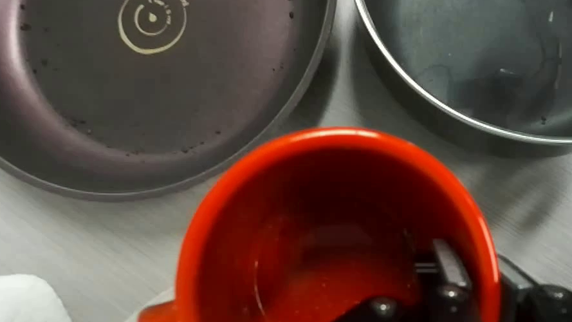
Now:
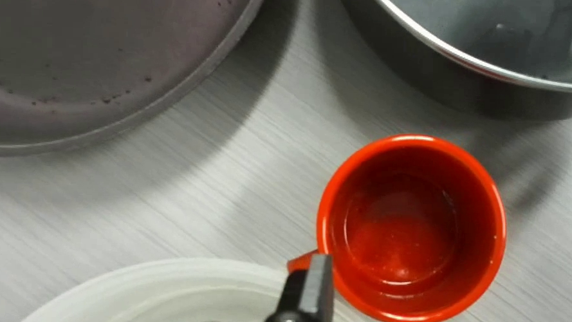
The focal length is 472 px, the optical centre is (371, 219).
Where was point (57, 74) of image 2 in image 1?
[145, 130]
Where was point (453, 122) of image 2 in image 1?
[468, 157]
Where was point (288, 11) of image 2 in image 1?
[329, 72]
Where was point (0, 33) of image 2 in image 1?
[99, 99]
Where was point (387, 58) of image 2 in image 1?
[412, 112]
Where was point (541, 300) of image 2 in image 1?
hidden
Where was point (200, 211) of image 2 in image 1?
hidden
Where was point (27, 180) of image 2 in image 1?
[122, 217]
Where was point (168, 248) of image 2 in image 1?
hidden
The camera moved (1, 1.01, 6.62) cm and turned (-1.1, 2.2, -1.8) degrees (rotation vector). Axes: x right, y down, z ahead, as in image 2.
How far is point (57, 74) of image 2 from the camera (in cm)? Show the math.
Same point in image 1: (145, 130)
Lens distortion: small
With the camera's turn undone = (145, 130) rotated by (1.1, -2.2, 1.8) degrees = (124, 111)
Parallax in x = 124 − 57 = 67 px
Pixels from centre = 124 − 371 = -247 px
Depth = (focal length × move right − pixels from centre × move ahead) ÷ parallax = (472 × 1 − (-247) × 6.62) ÷ 67 = (472 − (-1635.14)) ÷ 67 = 2107.14 ÷ 67 = 31.4 cm
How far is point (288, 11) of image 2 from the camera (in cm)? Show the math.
Same point in image 1: (329, 72)
Lens distortion: small
With the camera's turn undone = (329, 72) rotated by (1.1, -2.2, 1.8) degrees = (315, 60)
Parallax in y = 60 − 11 = 49 px
Pixels from centre = 60 − 219 = -159 px
Depth = (focal length × move down − pixels from centre × move ahead) ÷ parallax = (472 × 1.01 − (-159) × 6.62) ÷ 49 = (476.72 − (-1052.58)) ÷ 49 = 1529.3 ÷ 49 = 31.2 cm
